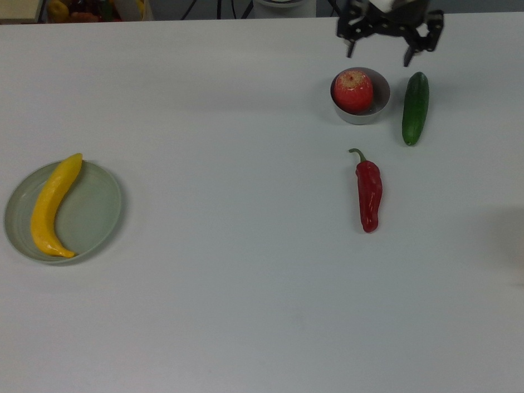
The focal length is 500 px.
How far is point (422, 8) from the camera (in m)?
0.66
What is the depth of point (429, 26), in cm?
71.4
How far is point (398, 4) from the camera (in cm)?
64.2
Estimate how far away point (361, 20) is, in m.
0.73
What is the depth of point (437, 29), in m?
0.71
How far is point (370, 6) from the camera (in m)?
0.69
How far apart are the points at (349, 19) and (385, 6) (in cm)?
12.2
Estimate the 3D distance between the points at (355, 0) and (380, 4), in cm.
11.4
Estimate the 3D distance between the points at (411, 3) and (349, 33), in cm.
12.4
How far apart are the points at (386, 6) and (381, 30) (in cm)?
12.4
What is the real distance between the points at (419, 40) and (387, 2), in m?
0.18
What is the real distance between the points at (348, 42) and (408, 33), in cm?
9.3
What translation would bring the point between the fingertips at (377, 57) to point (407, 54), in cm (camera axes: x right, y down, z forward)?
4.5, 0.0, -1.4
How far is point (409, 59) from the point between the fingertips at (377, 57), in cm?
5.0
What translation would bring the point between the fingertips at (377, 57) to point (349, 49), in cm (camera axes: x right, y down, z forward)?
-4.6, -0.5, -2.2
